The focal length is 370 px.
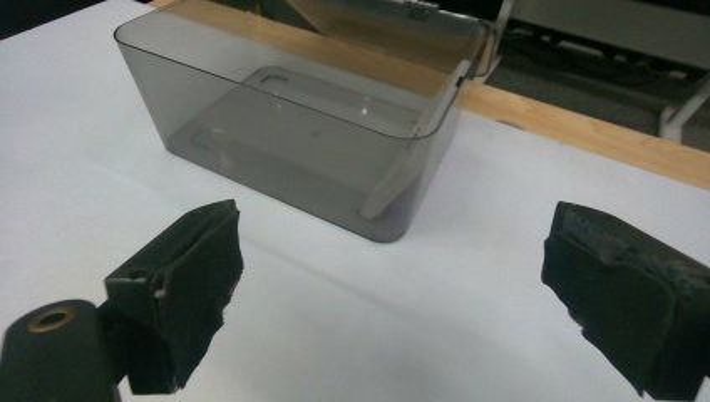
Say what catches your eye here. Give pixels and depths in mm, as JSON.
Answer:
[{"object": "thin pale slab", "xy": [414, 139], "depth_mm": 187}]

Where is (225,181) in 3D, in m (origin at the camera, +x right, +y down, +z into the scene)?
(-0.104, -0.015, 0.294)

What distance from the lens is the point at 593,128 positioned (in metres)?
0.41

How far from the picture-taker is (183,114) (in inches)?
10.29

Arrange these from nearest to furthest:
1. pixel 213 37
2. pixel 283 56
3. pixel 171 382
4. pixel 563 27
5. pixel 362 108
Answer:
pixel 171 382 < pixel 213 37 < pixel 362 108 < pixel 283 56 < pixel 563 27

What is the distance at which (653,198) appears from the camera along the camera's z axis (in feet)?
1.02

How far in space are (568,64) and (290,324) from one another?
200.4 cm

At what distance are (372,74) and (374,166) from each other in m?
0.20

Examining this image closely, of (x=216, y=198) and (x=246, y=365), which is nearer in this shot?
(x=246, y=365)

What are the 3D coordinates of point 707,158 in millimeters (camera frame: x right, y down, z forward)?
(370, -44, 379)

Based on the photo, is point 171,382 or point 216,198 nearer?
point 171,382

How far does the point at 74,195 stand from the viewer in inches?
10.86

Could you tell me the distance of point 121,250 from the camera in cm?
24.7

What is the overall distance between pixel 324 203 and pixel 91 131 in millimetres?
233

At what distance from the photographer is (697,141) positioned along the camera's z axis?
1.38 metres

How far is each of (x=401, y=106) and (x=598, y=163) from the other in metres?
0.19

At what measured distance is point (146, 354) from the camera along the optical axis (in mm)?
63

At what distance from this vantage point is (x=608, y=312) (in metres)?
0.07
